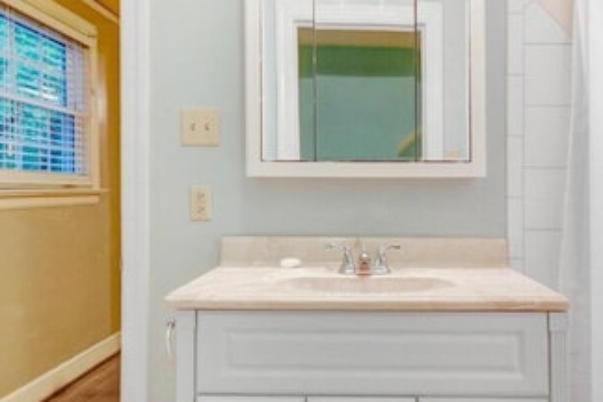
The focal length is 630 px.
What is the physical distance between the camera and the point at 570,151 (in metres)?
1.86

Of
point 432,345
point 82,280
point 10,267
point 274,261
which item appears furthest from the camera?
point 82,280

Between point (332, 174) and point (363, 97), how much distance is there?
0.85 ft

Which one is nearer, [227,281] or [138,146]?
[227,281]

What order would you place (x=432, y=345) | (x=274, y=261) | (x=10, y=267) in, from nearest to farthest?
1. (x=432, y=345)
2. (x=274, y=261)
3. (x=10, y=267)

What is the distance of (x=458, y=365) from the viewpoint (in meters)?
1.40

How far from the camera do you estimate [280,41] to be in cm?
198

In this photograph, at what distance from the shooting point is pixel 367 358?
143cm

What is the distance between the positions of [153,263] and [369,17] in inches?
40.9

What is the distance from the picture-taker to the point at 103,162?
399cm

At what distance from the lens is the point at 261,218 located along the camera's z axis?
2038 mm

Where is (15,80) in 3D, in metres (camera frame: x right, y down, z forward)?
(-1.35, -0.57, 3.11)

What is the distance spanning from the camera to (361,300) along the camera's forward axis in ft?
4.66

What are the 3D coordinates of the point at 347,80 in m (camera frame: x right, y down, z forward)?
(0.15, -0.38, 1.95)

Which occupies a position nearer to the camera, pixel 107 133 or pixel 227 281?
pixel 227 281

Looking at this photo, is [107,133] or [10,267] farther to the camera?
[107,133]

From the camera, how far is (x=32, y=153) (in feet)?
10.7

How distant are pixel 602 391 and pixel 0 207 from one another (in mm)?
2548

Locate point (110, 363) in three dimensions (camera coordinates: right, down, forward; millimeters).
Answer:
(-1153, 995, 3938)

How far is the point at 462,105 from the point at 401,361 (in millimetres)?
892

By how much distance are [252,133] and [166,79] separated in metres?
0.34

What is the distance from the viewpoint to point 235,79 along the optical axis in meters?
2.04

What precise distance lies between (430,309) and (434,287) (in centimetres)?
37
